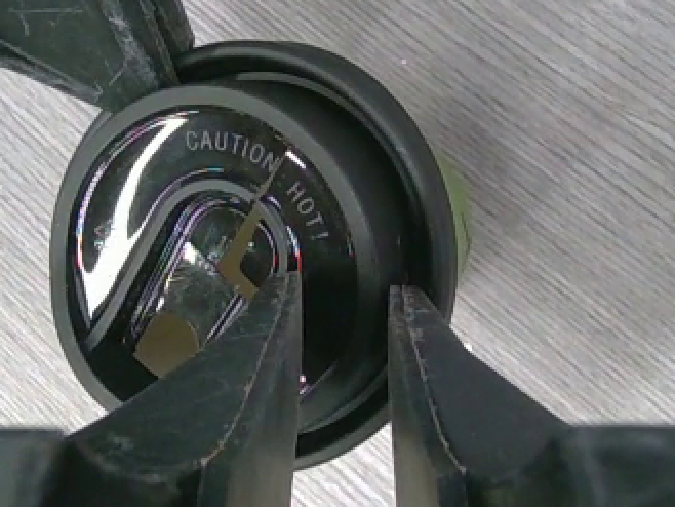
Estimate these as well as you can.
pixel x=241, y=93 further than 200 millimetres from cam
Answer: no
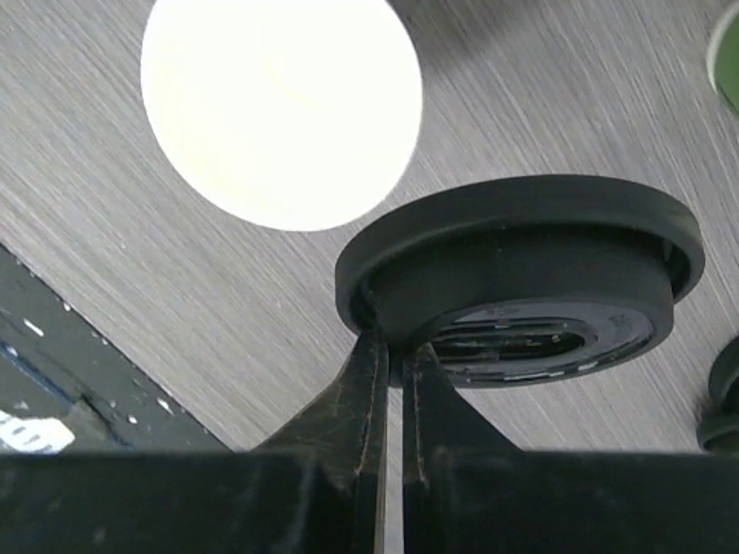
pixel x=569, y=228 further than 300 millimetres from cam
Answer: no
